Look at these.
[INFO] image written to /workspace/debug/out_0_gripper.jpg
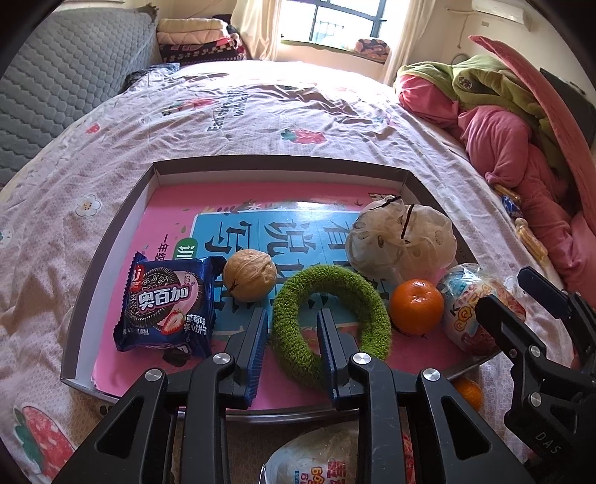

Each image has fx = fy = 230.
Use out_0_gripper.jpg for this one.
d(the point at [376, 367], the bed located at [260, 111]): 44.6 cm
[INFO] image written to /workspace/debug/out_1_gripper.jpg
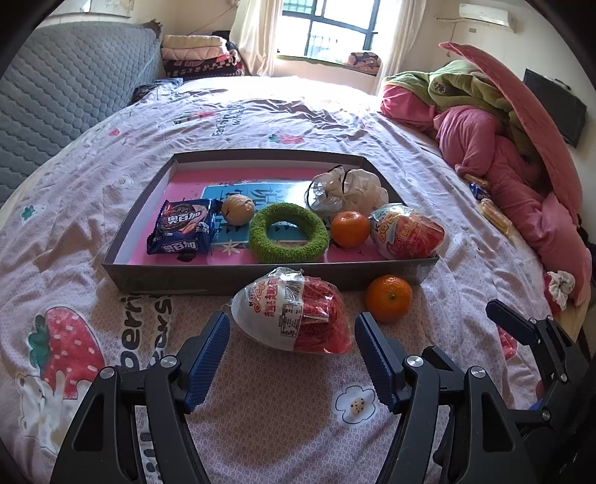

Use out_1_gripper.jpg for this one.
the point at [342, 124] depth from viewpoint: 55.4 cm
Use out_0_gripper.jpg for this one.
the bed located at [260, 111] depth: 37.4 cm
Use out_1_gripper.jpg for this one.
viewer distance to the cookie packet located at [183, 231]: 19.0 cm
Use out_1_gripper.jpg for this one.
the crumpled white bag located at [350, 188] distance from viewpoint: 24.0 cm
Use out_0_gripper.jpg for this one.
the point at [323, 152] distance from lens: 30.8 cm
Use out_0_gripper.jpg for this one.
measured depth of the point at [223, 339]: 13.1 cm
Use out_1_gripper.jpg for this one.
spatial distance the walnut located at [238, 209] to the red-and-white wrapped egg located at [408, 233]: 15.8 cm
